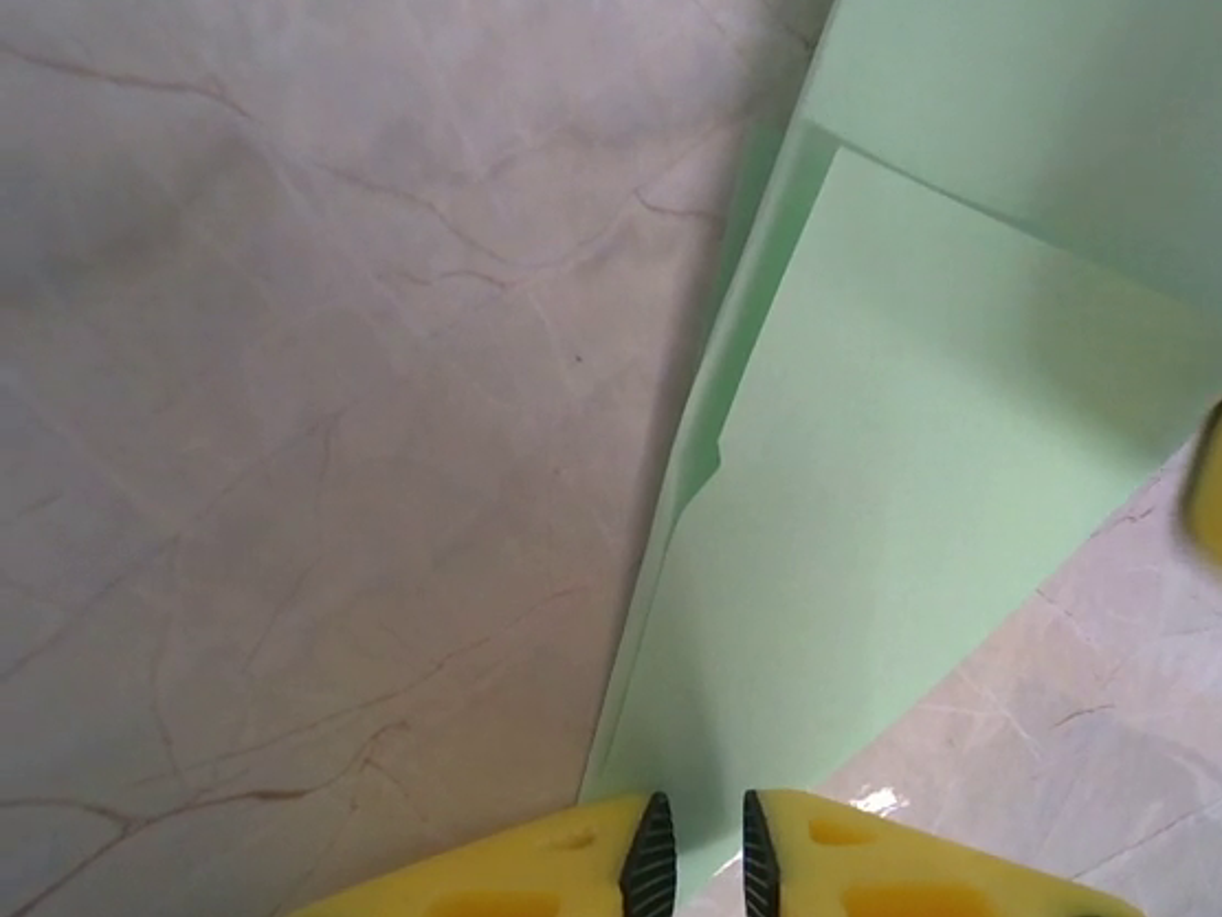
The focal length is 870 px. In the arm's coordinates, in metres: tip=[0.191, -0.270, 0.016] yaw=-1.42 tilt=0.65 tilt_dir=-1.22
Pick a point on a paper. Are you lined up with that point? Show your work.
Paper: at (924, 460)
Spot straight below the gripper: (683, 819)
Offset right in the image ≈ 0.034 m
Offset up in the image ≈ 0.035 m
Image right, in the arm's axes = (cos(yaw), sin(yaw)) = (cos(-1.42), sin(-1.42)) = (0.150, -0.989)
Image up, in the arm's axes = (-sin(yaw), cos(yaw)) = (0.989, 0.150)
Move = offset right × image right + offset up × image up = 0.034 × (0.150, -0.989) + 0.035 × (0.989, 0.150) = (0.040, -0.028) m
New position = tip + move = (0.191, -0.270) + (0.040, -0.028) = (0.231, -0.298) m
Distance to move = √(0.040² + (-0.028)²) = 0.049 m
Lined up (within 0.02 m)? 0.049 ≥ 0.02, so no
